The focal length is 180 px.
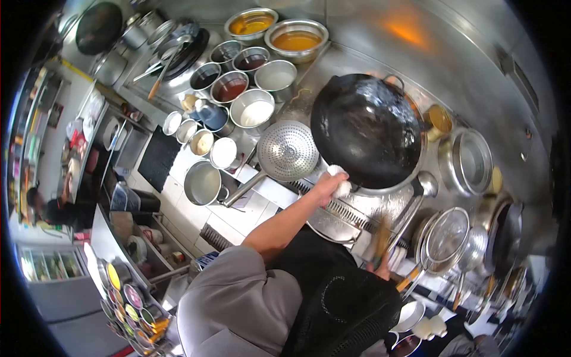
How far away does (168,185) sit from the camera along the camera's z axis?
5.700 feet

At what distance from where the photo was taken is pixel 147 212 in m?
1.425

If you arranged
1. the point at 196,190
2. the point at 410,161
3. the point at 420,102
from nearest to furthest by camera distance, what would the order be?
1. the point at 410,161
2. the point at 420,102
3. the point at 196,190

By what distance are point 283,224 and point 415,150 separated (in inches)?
22.65

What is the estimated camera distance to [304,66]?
2.508ft

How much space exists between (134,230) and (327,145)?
1.487 meters

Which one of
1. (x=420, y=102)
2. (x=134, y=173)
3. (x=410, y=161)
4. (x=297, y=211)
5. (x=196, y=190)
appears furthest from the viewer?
(x=134, y=173)

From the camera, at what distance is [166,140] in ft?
5.821

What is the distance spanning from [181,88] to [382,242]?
1399 mm

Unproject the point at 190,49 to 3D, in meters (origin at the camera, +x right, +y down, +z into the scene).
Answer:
(-0.570, -0.769, 0.792)

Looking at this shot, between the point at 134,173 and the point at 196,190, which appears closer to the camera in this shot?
the point at 196,190

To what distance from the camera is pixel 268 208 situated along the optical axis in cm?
157.1

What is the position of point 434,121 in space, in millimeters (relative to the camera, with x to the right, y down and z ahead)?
(681, -254, 595)

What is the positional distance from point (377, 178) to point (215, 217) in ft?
4.761

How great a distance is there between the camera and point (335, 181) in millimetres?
507

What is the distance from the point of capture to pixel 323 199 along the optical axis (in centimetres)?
49.2

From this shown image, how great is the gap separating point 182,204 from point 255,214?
824 mm

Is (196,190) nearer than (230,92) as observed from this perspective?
No

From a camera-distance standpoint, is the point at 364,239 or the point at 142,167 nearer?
the point at 364,239

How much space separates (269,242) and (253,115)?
0.548 m

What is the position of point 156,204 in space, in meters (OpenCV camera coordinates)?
(-1.401, 0.296, 1.617)

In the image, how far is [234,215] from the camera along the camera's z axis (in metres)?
1.567

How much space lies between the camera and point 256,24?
0.783 metres
